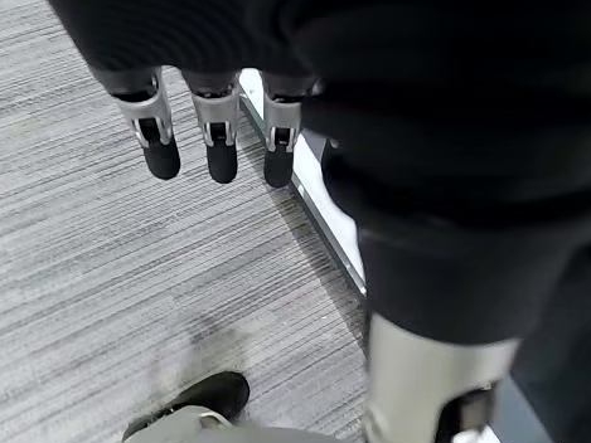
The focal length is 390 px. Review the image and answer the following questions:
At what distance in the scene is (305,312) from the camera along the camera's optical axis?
0.634 metres

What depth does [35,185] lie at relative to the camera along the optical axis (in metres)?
0.649

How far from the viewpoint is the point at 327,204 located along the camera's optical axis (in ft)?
1.823

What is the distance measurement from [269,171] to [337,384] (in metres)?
0.506

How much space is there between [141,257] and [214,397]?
254 mm

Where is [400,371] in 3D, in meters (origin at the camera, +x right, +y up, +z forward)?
(0.020, -0.028, 0.072)

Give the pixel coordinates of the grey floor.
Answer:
[22, 241]

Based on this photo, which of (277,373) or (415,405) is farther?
(277,373)

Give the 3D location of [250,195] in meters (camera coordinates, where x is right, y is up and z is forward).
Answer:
(-0.081, 0.045, 0.705)

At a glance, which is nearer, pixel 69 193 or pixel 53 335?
pixel 53 335

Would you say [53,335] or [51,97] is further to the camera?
[51,97]

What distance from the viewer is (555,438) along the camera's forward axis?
0.482m

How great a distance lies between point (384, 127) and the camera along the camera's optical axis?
5.7 cm

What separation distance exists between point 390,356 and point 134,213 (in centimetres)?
65.2

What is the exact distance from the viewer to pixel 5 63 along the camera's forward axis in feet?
2.415

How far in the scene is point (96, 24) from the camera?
7.4 cm

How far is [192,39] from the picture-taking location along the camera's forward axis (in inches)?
2.97

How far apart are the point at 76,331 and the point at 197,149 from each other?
369 mm
